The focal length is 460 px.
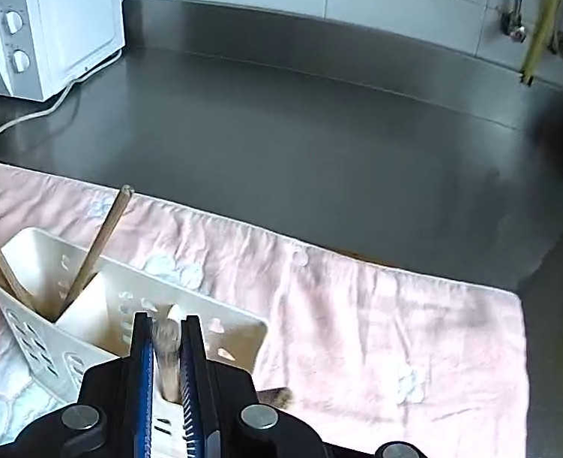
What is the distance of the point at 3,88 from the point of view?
0.70m

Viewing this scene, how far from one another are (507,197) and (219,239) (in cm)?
49.6

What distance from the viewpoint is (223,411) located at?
0.08 metres

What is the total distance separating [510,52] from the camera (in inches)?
32.72

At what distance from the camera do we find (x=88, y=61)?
811mm

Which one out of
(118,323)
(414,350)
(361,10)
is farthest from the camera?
(361,10)

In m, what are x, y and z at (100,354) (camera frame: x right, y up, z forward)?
(-0.099, -0.072, 0.240)

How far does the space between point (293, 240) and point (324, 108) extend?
37.6 cm

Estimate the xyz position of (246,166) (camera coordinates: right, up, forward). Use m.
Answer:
(-0.050, 0.089, 0.659)

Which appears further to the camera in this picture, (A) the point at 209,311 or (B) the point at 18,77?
(B) the point at 18,77

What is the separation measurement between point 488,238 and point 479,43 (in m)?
0.46

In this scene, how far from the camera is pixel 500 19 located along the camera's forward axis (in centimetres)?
79.5

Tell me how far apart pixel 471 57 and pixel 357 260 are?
58.9cm

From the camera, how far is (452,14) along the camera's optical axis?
819mm

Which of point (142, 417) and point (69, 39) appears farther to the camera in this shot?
point (69, 39)

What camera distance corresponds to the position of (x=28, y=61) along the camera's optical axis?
2.179 ft

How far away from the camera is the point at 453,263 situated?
57.1 cm

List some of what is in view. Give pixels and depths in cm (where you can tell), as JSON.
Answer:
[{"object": "pink towel", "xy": [348, 326], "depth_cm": 46.0}, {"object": "white slotted utensil caddy", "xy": [85, 303], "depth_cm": 29.5}, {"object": "wooden utensil", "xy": [165, 352]}]
